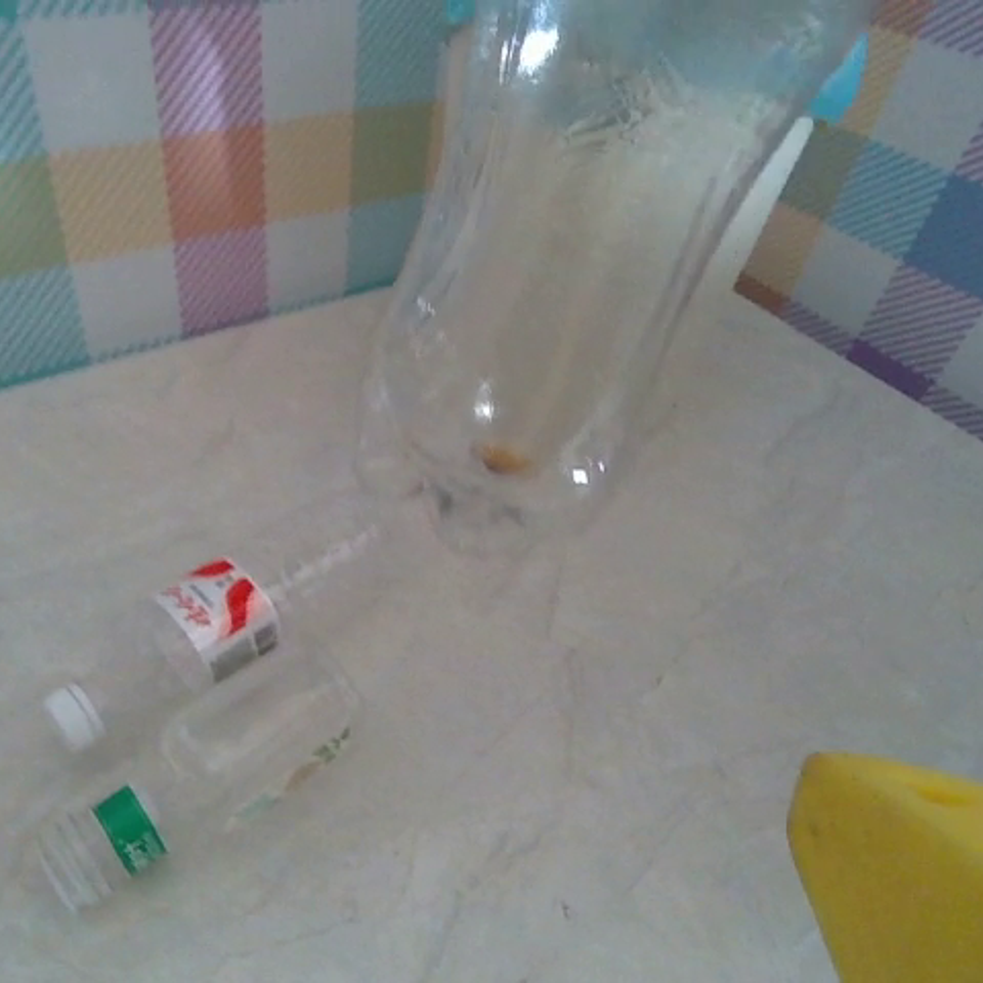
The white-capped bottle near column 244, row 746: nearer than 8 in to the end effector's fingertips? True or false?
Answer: False
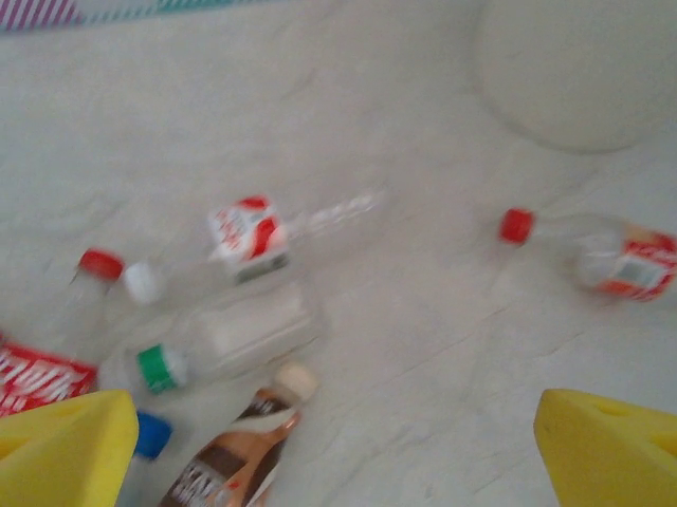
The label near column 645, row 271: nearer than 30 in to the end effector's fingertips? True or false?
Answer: True
